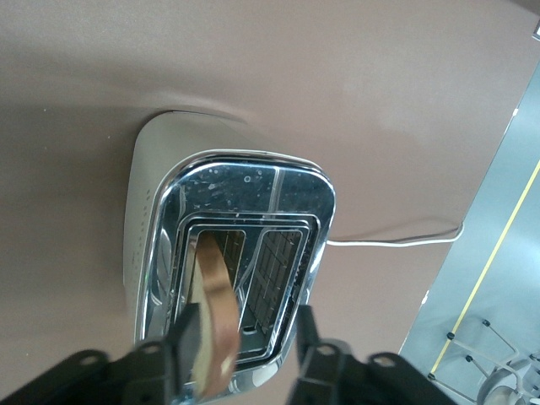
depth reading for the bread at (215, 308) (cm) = 23.1
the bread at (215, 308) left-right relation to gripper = left
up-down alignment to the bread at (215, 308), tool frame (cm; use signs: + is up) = -2.2
